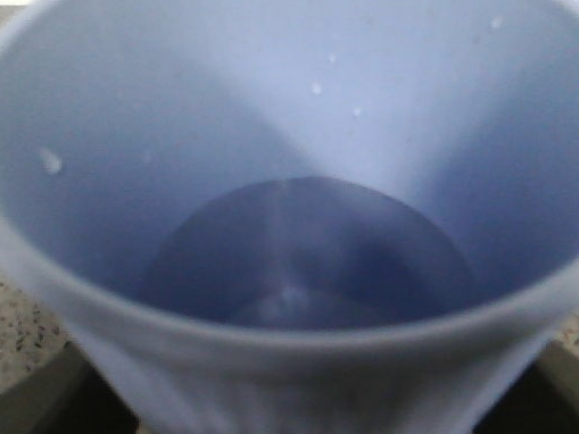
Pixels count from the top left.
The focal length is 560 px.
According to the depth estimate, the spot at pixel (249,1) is 10.4 cm from the camera.
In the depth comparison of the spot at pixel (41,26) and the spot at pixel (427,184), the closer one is the spot at pixel (41,26).
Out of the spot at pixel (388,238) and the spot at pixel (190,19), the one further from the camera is the spot at pixel (388,238).
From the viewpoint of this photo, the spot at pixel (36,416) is 7.8 cm away.
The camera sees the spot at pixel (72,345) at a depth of 9.5 cm.
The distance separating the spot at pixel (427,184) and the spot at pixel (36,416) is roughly 8.4 cm.
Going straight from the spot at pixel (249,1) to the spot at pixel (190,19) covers 1.2 cm.
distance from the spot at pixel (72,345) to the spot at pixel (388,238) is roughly 7.6 cm
